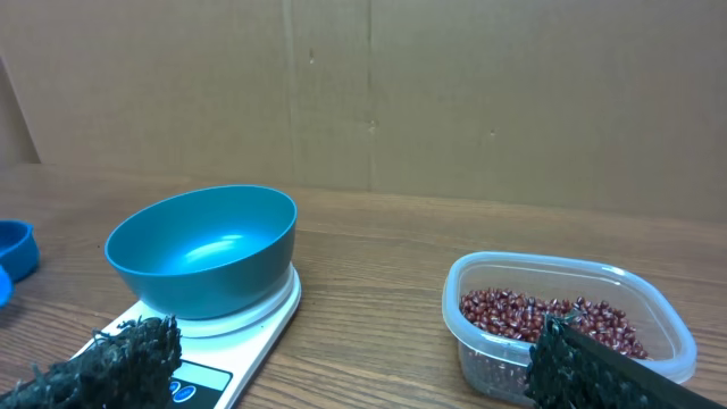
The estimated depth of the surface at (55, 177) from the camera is 0.777 metres.
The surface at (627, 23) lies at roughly 0.457 metres from the camera.
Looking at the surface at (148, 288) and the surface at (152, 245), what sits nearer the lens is the surface at (148, 288).
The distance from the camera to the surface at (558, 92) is 0.510 metres.
